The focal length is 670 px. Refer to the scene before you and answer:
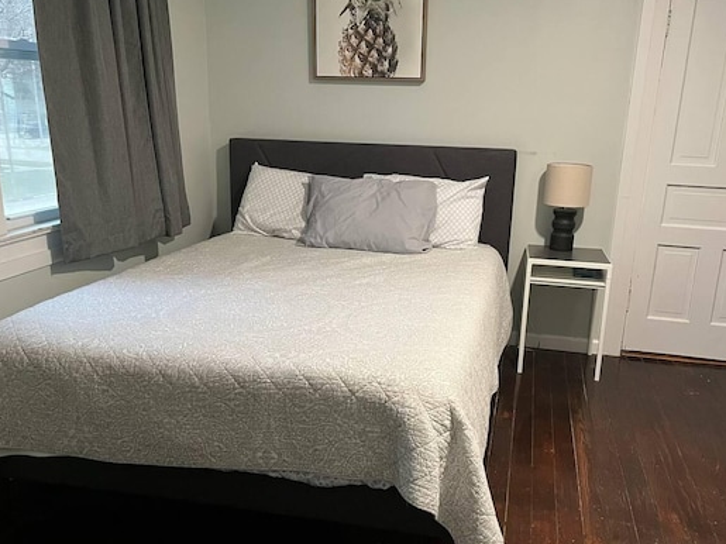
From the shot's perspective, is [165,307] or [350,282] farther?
[350,282]

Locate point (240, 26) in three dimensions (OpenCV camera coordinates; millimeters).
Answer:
(-673, -1352, 3759)

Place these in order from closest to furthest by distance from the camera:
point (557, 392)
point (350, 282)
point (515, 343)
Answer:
point (350, 282) → point (557, 392) → point (515, 343)

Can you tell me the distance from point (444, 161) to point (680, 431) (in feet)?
5.67

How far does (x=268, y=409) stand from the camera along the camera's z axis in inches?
68.4

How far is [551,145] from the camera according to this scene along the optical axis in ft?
11.6

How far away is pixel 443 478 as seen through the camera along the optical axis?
168cm

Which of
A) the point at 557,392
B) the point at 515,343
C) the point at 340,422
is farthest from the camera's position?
the point at 515,343

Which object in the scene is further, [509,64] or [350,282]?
[509,64]

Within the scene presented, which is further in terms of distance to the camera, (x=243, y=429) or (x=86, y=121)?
(x=86, y=121)

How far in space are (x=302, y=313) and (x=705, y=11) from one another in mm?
2557

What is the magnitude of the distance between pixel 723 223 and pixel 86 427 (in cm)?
314

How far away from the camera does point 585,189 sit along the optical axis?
330 centimetres

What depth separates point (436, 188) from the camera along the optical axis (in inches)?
132

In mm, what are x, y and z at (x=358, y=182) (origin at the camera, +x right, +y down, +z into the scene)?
(-20, -446, 3366)

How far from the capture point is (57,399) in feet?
6.15

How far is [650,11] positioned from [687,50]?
0.87ft

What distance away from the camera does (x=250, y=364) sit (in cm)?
176

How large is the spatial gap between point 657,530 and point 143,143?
2.60 meters

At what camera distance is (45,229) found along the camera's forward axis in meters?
2.69

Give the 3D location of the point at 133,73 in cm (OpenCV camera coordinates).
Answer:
(-101, -87, 303)

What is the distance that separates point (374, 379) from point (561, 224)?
213 centimetres

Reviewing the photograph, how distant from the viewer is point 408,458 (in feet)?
5.35
